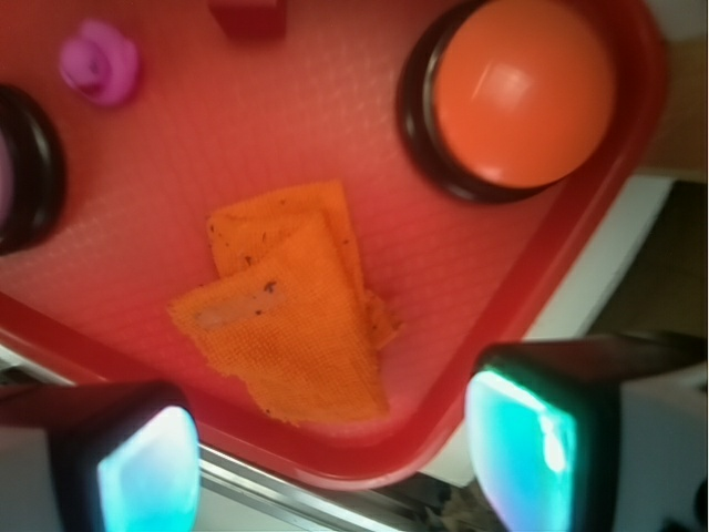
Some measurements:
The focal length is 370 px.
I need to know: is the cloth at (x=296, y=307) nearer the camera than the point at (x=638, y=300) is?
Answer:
yes
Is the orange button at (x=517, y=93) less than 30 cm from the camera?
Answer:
yes
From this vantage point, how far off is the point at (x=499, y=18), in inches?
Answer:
I'd estimate 4.7 in.
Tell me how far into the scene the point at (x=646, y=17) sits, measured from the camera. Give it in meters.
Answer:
Approximately 0.137 m.
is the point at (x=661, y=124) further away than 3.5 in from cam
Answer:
yes
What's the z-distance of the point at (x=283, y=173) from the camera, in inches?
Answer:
I'd estimate 6.6 in.
